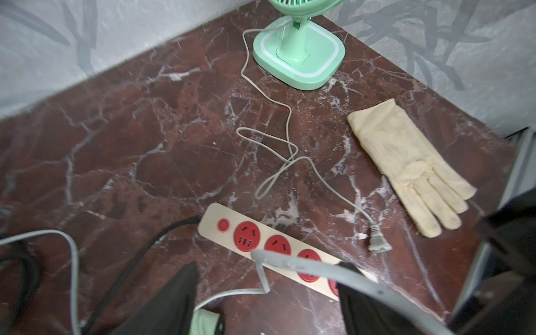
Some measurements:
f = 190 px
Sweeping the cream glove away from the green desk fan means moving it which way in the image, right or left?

right

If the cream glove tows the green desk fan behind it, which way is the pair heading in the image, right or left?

right

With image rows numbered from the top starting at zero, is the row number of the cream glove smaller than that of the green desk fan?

no

